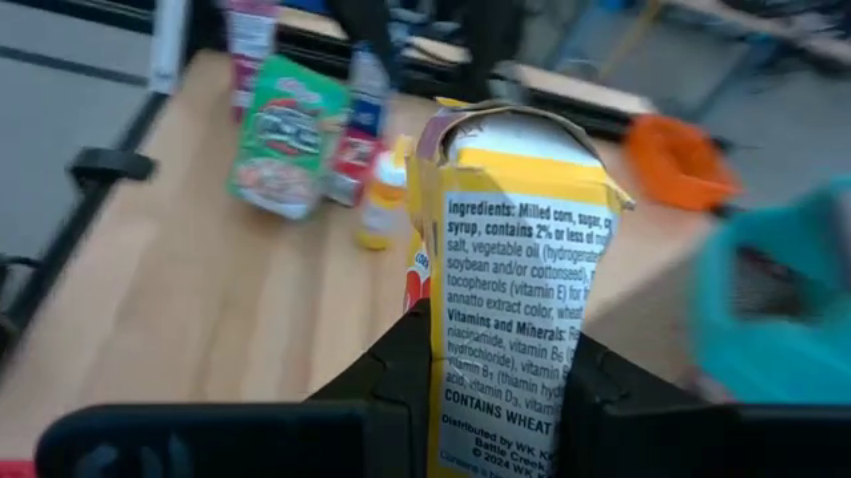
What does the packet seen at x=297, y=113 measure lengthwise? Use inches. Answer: 4.7 in
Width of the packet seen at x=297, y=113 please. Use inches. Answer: 2.9 in
